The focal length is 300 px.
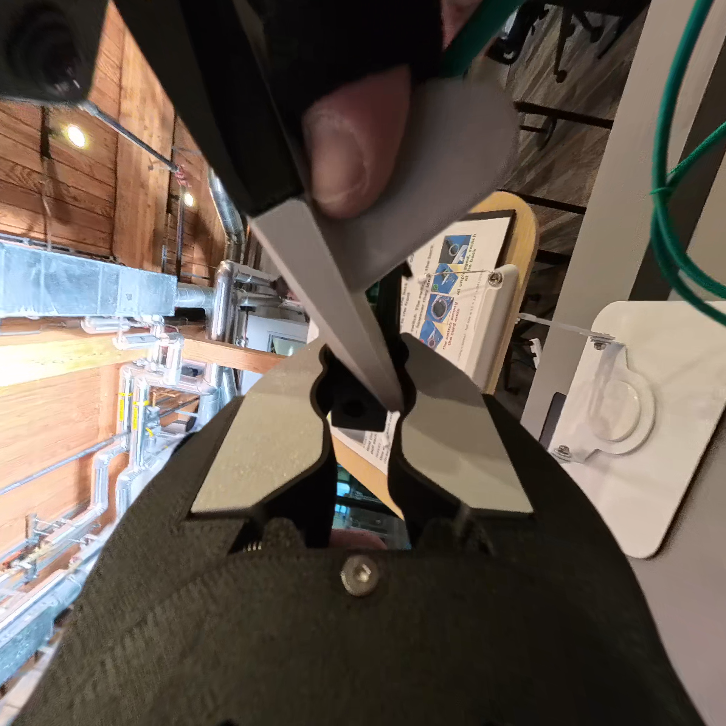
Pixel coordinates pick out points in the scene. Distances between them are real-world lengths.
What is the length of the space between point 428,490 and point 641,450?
32.5 centimetres

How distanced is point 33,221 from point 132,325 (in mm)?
892

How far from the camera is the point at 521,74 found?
341.9 centimetres

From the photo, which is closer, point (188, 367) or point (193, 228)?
point (188, 367)

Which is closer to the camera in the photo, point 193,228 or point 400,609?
point 400,609

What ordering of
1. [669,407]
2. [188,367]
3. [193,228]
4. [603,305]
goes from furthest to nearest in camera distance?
[193,228], [188,367], [603,305], [669,407]

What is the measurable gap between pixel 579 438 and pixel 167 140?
357.2 cm

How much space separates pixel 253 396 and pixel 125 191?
3.566 m

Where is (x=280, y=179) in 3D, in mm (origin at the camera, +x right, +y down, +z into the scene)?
(-17, -38, 62)

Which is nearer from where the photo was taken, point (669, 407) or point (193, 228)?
point (669, 407)

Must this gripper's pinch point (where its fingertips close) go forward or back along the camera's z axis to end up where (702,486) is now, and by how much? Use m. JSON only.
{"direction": "forward", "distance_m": 0.087}

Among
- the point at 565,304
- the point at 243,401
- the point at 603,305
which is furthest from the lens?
the point at 565,304

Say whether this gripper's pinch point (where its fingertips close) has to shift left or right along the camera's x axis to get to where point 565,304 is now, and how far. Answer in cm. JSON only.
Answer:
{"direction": "right", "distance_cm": 29.8}

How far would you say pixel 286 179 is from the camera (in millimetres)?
62

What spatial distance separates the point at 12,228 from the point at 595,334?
3.160m

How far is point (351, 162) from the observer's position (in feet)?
0.199

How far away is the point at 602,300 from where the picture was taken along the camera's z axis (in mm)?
372

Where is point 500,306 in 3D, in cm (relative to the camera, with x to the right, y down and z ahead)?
(11.2, -4.7, 24.9)

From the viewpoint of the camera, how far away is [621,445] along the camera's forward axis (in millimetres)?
295

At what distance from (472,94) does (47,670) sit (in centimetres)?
11.9

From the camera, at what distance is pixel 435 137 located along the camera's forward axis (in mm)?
64

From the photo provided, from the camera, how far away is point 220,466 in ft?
0.232

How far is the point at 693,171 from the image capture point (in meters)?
0.288

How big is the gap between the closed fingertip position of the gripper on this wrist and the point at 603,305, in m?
0.375

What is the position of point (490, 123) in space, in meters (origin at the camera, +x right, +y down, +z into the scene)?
(0.026, -0.049, 0.062)

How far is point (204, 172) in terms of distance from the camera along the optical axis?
3.712 m

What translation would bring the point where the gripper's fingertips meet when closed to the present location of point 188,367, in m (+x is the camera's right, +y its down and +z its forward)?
(-1.910, 0.058, 3.191)
